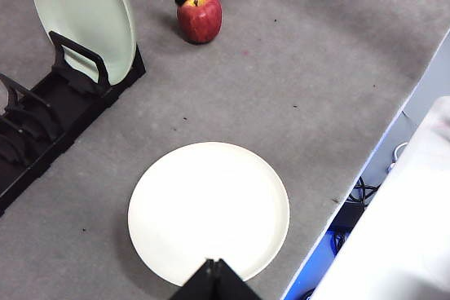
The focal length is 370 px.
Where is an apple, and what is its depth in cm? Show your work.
Position in the image: (198, 15)
Endpoints: (178, 21), (221, 21)
Apparent span = 221 - 178 = 43 px
Real span: about 6.7 cm
Depth = focal length * real span / apparent span = 370 * 6.7 / 43 = 57.7 cm
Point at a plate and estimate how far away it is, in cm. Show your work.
Position in the image: (211, 200)
Endpoints: (128, 219), (288, 205)
Apparent span = sqrt((288 - 128)^2 + (219 - 205)^2) = 161 px
Real span: about 20.4 cm
Depth = focal length * real span / apparent span = 370 * 20.4 / 161 = 46.9 cm
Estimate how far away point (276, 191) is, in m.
0.47
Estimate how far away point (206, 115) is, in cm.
55.4
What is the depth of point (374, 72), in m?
0.57
